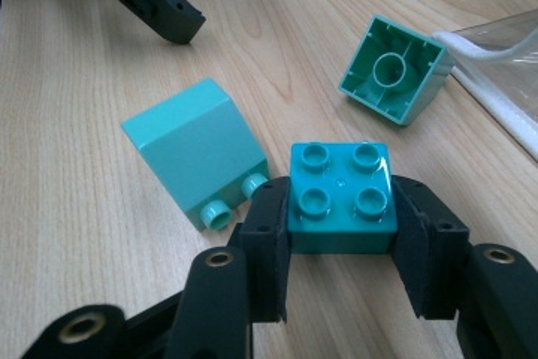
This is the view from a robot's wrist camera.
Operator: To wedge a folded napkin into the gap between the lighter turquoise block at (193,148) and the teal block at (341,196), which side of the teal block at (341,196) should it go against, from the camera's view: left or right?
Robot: Left
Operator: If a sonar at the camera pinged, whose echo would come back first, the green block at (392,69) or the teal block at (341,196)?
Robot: The teal block
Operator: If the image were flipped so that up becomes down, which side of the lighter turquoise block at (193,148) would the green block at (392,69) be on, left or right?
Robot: Right
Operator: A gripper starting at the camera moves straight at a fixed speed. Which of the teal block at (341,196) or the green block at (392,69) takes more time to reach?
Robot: The green block
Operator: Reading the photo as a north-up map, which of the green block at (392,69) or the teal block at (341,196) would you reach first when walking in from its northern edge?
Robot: The green block
